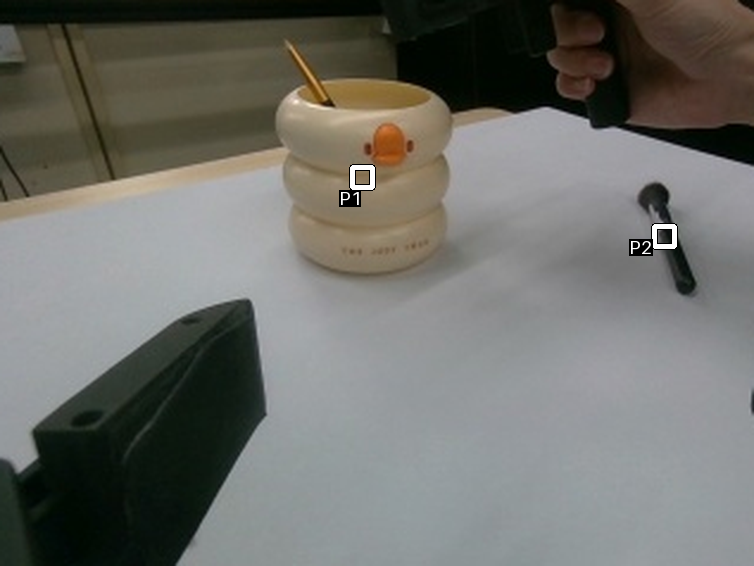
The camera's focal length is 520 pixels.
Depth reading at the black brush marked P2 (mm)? 368 mm
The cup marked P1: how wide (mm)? 96 mm
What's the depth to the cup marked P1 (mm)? 282 mm
